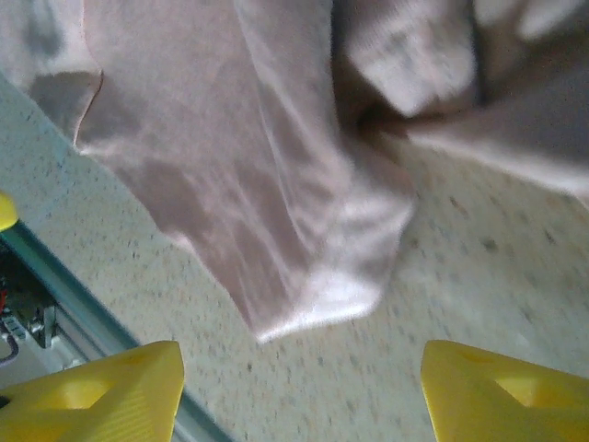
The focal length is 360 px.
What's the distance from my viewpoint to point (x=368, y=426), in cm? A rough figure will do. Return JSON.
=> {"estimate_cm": 16}
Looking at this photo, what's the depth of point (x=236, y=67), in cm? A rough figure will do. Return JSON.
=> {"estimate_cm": 14}
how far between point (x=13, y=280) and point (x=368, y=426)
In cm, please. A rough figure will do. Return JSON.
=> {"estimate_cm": 35}
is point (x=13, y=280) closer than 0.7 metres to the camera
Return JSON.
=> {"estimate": true}
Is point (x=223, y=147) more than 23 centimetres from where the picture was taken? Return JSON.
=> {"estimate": false}
